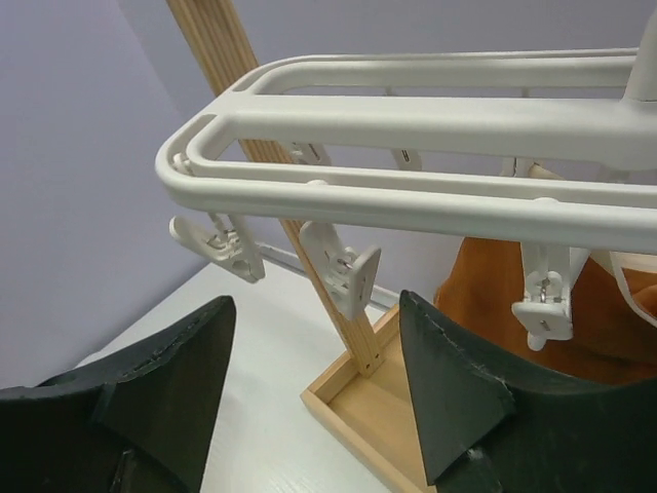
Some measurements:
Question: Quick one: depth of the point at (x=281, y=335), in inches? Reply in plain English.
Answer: The camera is separated from the point at (x=281, y=335) by 29.8in.

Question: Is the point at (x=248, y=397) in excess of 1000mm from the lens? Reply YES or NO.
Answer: NO

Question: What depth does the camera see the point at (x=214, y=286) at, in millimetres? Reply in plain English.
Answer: Looking through the camera, the point at (x=214, y=286) is about 941mm away.

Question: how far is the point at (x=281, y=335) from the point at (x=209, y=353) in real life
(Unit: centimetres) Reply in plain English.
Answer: The distance from the point at (x=209, y=353) to the point at (x=281, y=335) is 65.6cm.

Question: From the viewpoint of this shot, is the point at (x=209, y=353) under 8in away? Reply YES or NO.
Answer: YES

